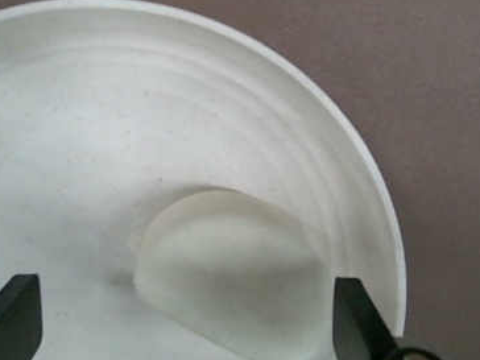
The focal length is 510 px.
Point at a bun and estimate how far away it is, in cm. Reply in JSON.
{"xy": [228, 280], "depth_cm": 16.7}
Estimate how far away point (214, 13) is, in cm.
17.7
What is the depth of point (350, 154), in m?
0.169
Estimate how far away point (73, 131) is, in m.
0.174
